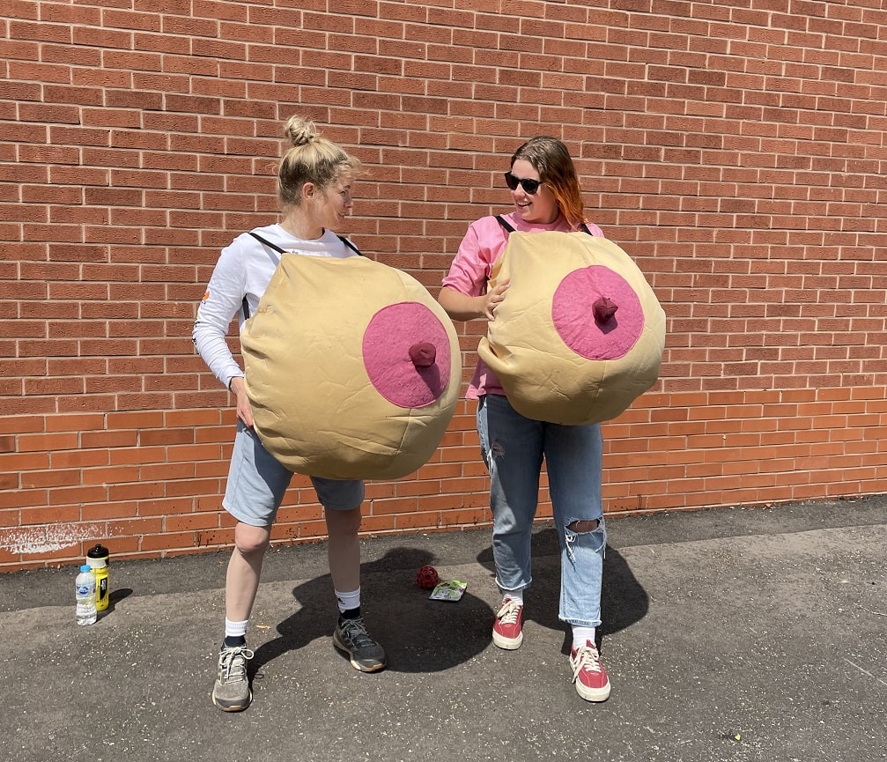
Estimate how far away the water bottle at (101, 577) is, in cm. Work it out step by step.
Opposite edges: (99, 544), (98, 613)
Real size ≈ 30.6 cm
Size in the image = √((99 − 98)² + (613 − 544)²) = 69 px
Focal length ≈ 770 px
Distance from the camera = focal length × real size / size in the image = 770 × 30.6 / 69 = 341.5 cm
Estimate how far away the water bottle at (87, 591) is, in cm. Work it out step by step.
Opposite edges: (85, 564), (86, 626)
Real size ≈ 26.2 cm
Size in the image = √((86 − 85)² + (626 − 564)²) = 62 px
Distance from the camera = focal length × real size / size in the image = 770 × 26.2 / 62 = 325.4 cm
